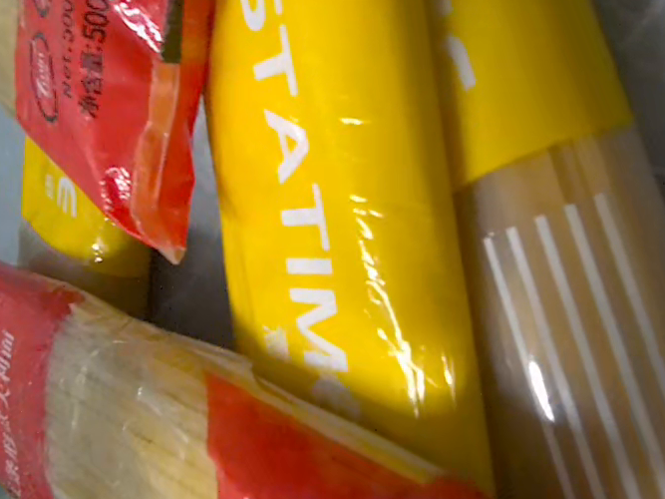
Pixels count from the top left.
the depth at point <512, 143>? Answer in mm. 125 mm
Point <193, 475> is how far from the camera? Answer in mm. 148 mm
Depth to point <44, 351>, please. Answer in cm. 22.3 cm
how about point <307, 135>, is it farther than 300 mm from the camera no
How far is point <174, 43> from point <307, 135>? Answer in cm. 3.8 cm
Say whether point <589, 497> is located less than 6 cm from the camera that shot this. no
